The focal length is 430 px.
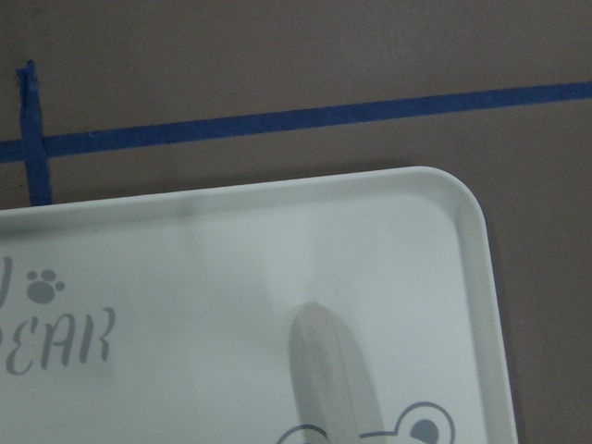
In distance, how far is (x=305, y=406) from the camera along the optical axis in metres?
0.21

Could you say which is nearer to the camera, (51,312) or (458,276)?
(51,312)

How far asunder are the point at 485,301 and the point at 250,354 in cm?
12.2

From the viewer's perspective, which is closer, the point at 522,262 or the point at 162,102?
the point at 162,102

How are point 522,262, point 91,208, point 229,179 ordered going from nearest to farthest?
point 91,208, point 229,179, point 522,262

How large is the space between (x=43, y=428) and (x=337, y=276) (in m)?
0.15

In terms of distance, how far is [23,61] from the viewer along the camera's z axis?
0.20m

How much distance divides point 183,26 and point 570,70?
8.51 inches

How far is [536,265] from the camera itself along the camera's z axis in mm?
236

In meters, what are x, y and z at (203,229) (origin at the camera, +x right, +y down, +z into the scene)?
(-0.045, 0.003, 0.209)

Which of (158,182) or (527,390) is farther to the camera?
(527,390)

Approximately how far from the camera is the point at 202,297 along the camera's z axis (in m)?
0.21

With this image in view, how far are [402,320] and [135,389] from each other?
0.13 m

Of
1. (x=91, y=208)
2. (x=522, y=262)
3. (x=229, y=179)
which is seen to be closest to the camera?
(x=91, y=208)

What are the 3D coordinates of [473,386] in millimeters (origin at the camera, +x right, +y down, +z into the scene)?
(92, 84, 224)

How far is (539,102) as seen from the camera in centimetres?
24.2

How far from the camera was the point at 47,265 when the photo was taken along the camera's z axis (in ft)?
0.65

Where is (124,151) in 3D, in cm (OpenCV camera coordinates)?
(-8.3, -3.6, 20.8)

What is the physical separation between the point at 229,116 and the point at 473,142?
0.13 m

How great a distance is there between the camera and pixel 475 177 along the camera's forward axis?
0.23 metres

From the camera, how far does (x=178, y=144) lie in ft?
0.70

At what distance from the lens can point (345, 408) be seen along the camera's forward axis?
212 mm

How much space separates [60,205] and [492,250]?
0.22 m
